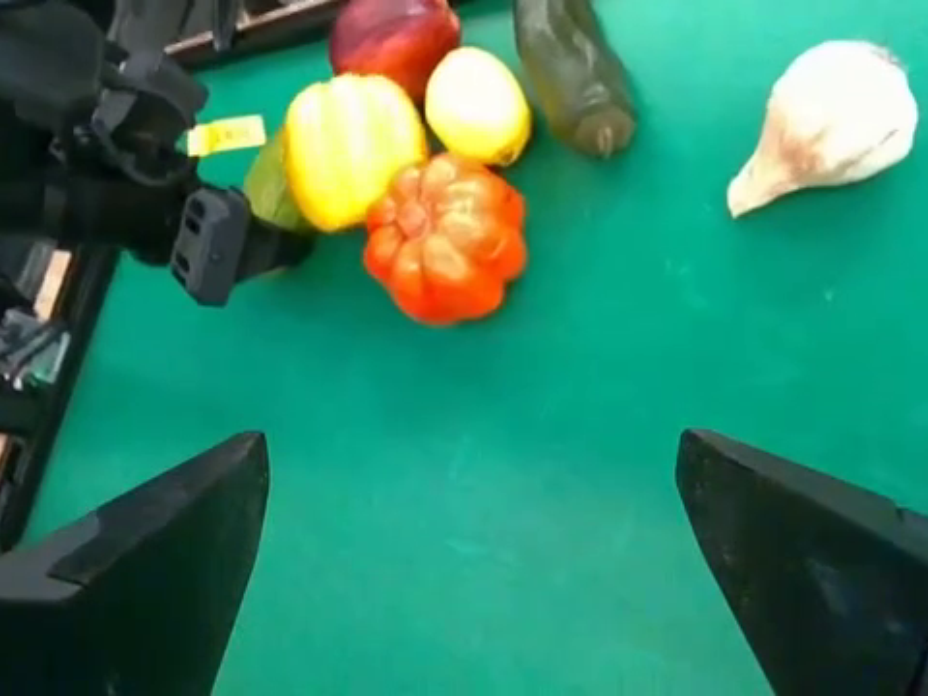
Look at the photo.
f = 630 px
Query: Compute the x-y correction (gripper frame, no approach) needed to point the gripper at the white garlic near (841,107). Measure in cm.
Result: Move 13cm right and 6cm up.
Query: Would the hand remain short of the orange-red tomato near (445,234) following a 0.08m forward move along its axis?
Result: Yes.
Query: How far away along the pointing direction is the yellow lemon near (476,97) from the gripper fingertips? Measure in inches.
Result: Looks like 10in.
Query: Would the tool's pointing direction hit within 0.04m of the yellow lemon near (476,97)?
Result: No.
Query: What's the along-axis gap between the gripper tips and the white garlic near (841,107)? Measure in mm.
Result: Approximately 129mm.
